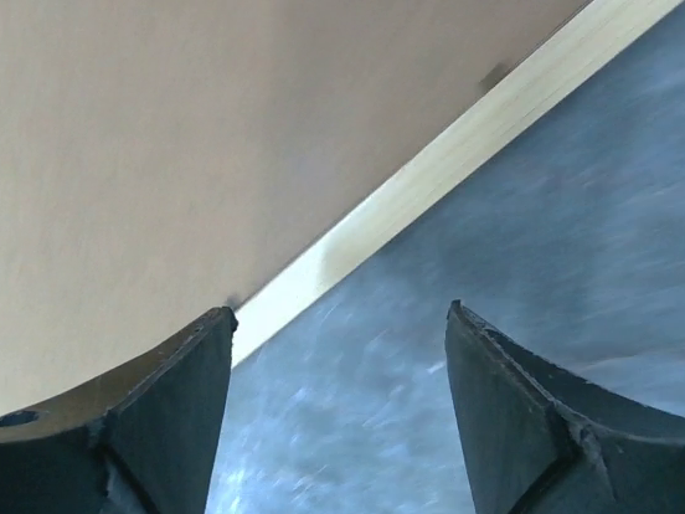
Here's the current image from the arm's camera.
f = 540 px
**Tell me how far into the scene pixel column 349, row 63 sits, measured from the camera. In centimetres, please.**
Approximately 17.7 cm

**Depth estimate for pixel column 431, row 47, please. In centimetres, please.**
Approximately 16.8 cm

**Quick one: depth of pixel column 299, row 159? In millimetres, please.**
Approximately 190 mm

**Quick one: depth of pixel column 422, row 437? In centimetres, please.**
Approximately 20.4 cm

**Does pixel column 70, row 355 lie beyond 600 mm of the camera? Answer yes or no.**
No

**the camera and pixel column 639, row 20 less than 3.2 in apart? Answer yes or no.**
No

